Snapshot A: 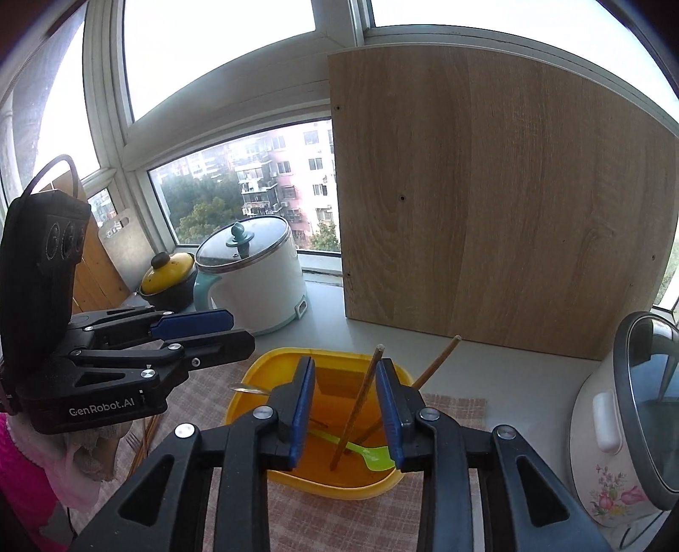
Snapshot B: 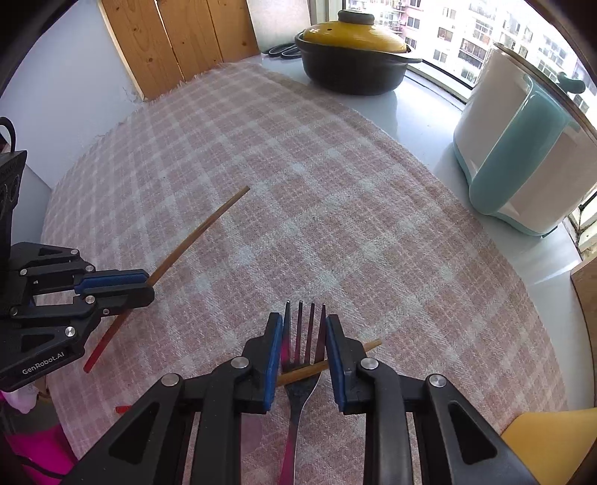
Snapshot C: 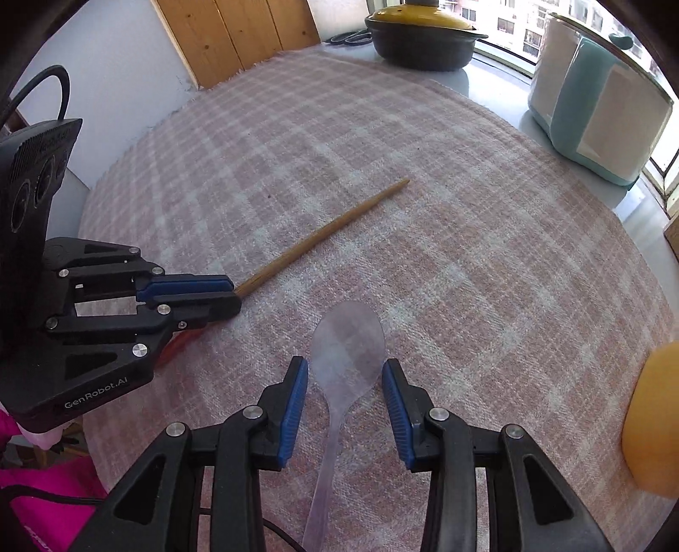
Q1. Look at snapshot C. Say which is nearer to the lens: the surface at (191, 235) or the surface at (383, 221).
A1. From the camera's viewpoint, the closer of the surface at (191, 235) and the surface at (383, 221) is the surface at (383, 221).

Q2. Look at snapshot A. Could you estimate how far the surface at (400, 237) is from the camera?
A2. The z-distance from the camera to the surface at (400, 237) is 0.334m.

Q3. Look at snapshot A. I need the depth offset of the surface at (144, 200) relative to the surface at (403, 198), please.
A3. The depth of the surface at (144, 200) exceeds that of the surface at (403, 198) by 0.290m.

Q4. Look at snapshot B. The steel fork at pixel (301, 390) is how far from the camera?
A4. Measured from the camera, the steel fork at pixel (301, 390) is 0.126m away.

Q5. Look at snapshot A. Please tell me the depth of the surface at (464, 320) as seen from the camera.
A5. The z-distance from the camera to the surface at (464, 320) is 0.357m.

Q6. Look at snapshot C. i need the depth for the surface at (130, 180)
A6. The z-distance from the camera to the surface at (130, 180) is 0.258m.

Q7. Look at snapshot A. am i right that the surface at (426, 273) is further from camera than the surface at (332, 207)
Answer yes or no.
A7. No.

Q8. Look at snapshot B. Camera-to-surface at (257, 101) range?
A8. The depth of the surface at (257, 101) is 0.250m.

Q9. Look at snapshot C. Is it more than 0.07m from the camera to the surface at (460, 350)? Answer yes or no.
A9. Yes.

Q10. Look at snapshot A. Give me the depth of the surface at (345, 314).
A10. The photo places the surface at (345, 314) at a depth of 0.442m.

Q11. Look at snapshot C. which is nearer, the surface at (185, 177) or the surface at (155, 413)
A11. Of the surface at (185, 177) and the surface at (155, 413), the lower depth value goes to the surface at (155, 413).

